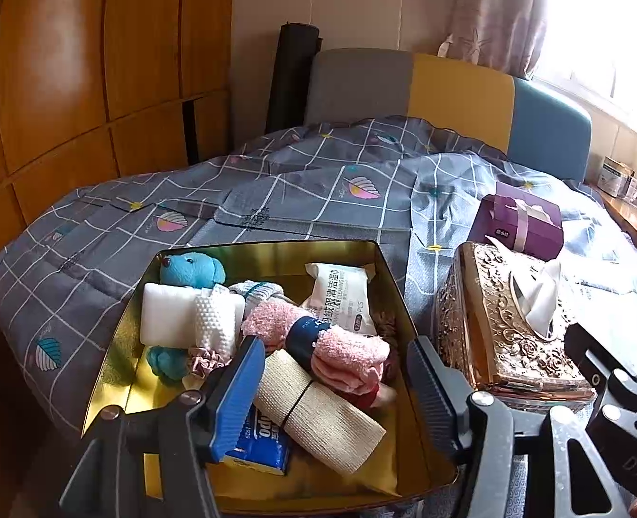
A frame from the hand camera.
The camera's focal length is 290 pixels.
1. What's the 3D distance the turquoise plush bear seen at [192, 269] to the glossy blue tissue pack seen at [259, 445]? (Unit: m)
0.197 m.
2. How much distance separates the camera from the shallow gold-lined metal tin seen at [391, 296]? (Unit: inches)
11.5 in.
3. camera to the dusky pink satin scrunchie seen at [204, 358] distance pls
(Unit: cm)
22.2 cm.
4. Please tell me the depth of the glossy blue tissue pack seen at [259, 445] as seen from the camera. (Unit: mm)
175 mm.
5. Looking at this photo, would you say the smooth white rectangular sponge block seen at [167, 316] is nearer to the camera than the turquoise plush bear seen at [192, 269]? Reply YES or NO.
YES.
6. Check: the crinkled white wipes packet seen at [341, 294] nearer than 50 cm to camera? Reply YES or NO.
YES.
